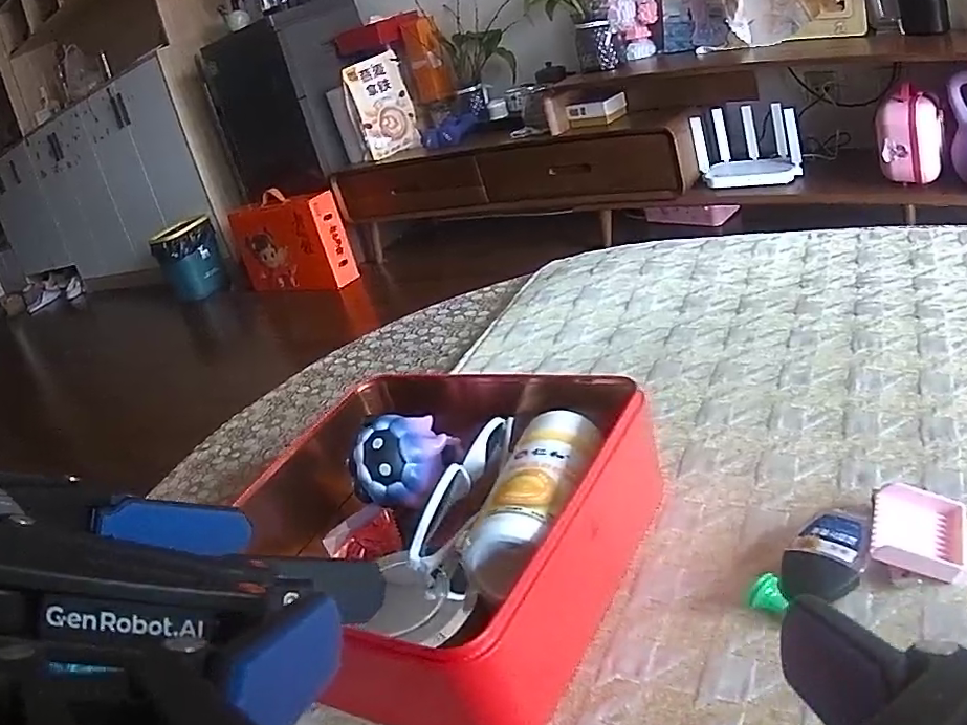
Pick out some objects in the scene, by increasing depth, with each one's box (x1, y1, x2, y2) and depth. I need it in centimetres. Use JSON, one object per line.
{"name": "dark bottle", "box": [746, 511, 869, 614], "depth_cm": 31.2}
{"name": "yellow white can", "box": [461, 410, 602, 601], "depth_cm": 34.6}
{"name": "purple blue toy", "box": [349, 414, 462, 508], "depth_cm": 39.8}
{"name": "white router", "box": [688, 103, 804, 189], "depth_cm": 183.7}
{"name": "orange cardboard box", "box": [228, 189, 359, 291], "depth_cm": 238.6}

